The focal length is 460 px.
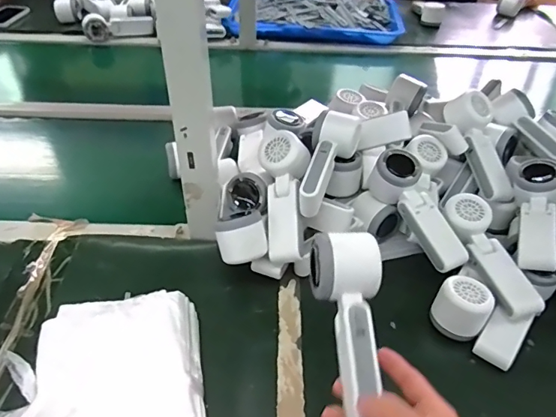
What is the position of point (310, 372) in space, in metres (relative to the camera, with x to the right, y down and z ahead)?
(0.035, 0.177, 0.495)

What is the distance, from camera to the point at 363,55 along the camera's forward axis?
1195 millimetres

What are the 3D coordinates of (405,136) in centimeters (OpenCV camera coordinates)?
(17.8, -10.1, 63.8)

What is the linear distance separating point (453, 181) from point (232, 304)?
370 mm

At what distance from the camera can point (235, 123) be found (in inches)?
31.14

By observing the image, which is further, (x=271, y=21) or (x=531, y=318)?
(x=271, y=21)

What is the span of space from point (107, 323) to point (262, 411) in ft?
0.607

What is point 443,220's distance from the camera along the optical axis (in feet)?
1.865

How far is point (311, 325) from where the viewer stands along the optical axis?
53.7cm

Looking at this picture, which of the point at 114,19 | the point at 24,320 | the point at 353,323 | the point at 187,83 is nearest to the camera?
the point at 353,323

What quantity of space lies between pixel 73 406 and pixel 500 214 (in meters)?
0.566

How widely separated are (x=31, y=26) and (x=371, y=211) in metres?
1.126

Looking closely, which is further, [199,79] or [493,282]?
[493,282]

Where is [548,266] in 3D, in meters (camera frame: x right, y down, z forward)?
(0.311, 0.067, 0.524)

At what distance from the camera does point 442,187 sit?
67.7cm

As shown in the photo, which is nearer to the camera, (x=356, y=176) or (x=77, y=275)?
(x=77, y=275)

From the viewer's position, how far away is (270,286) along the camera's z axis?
0.573m

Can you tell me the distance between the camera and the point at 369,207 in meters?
0.619

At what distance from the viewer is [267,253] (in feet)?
1.813

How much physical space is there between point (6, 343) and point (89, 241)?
150 mm

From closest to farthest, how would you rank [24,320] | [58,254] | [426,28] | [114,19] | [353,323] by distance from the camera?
[353,323] → [24,320] → [58,254] → [114,19] → [426,28]

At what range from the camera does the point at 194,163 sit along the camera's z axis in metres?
0.538

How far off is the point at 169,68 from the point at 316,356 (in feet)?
1.132
